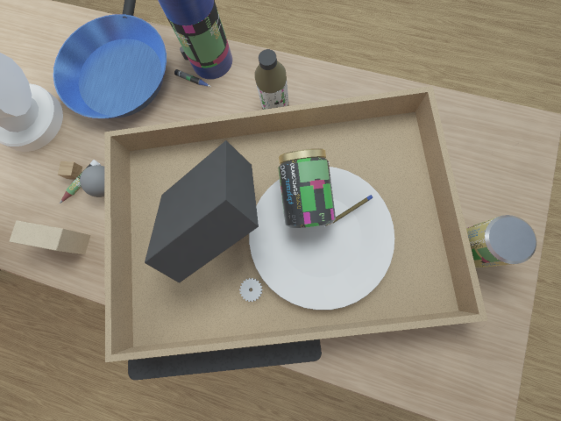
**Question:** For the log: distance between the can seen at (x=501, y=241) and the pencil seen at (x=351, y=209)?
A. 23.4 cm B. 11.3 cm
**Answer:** A

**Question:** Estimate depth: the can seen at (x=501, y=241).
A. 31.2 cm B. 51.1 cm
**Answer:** B

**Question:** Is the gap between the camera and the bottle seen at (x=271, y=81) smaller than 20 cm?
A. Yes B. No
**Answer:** B

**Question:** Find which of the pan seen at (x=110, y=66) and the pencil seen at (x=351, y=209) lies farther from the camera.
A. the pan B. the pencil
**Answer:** A

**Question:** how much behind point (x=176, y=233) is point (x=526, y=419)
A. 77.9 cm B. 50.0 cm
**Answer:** A

